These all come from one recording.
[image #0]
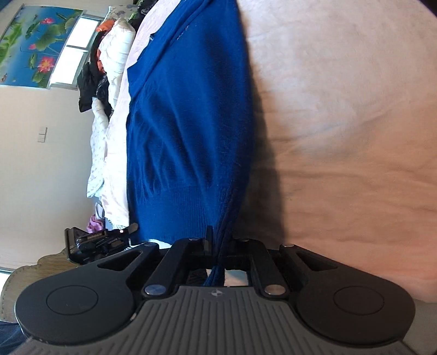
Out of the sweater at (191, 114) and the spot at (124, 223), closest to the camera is the sweater at (191, 114).
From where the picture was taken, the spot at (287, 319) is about 44 millimetres away.
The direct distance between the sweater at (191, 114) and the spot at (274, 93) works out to 106 millimetres.
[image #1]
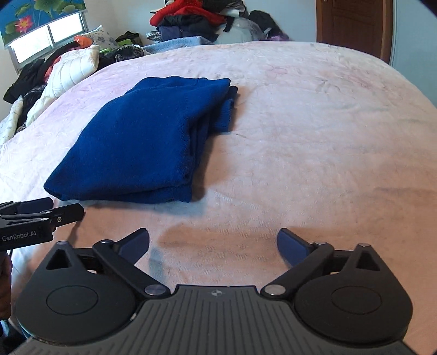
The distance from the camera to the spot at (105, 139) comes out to 224 millimetres.
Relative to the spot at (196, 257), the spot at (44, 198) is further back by 52 millimetres.
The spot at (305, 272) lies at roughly 64 millimetres from the camera.
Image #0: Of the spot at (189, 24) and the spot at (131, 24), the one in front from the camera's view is the spot at (189, 24).
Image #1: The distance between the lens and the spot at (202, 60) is 497 millimetres.
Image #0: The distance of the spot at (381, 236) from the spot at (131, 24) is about 1243 millimetres.
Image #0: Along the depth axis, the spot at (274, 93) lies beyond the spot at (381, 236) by 64 millimetres.
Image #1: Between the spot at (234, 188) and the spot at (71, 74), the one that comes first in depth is the spot at (234, 188).
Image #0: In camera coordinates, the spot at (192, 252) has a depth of 92 millimetres.
